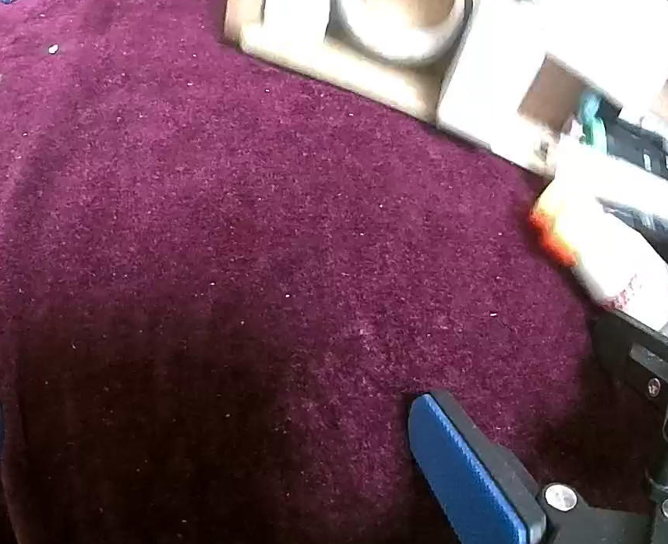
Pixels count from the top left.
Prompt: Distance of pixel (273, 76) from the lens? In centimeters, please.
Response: 18.2cm, roughly.

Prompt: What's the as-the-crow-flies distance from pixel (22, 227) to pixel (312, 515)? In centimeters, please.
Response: That's roughly 11.6cm.

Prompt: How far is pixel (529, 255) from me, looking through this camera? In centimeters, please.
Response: Maybe 16.2cm.

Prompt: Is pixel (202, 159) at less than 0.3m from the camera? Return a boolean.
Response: True

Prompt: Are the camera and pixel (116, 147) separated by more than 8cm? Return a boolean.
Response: True

